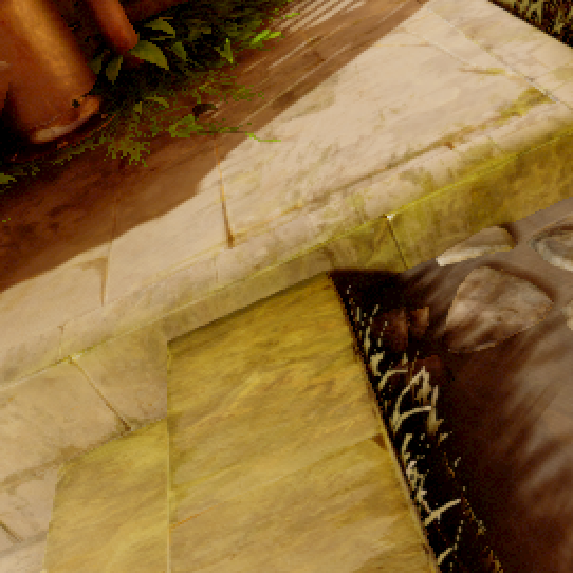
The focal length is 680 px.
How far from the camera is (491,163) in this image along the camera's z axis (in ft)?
5.83

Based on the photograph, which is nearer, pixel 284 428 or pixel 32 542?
pixel 284 428

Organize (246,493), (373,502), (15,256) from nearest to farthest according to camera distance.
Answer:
(373,502) → (246,493) → (15,256)

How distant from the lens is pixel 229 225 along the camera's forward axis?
2.09 meters

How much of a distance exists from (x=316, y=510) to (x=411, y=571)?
22 centimetres

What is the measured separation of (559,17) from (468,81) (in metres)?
0.62

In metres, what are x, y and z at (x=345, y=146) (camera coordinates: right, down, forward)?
(0.19, -0.46, 2.15)

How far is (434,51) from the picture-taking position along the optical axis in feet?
7.86

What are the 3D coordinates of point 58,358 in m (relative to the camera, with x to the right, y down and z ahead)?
(-0.62, 0.17, 1.94)

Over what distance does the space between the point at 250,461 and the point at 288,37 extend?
223cm

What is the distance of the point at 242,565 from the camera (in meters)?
1.38

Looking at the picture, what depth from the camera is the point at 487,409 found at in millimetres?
1525

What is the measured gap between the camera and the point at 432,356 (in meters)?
1.68

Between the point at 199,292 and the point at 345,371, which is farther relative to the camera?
the point at 199,292

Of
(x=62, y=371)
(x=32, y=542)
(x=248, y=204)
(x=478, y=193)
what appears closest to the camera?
(x=478, y=193)

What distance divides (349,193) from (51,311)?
3.20ft

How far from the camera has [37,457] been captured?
2121 mm

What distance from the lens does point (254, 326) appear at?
6.01ft

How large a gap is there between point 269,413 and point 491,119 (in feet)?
3.45

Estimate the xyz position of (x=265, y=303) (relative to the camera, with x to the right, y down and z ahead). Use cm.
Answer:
(-5, 3, 188)

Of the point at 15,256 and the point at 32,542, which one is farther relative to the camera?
the point at 15,256

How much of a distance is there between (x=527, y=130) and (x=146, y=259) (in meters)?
1.20

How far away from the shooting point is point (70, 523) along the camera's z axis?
197cm
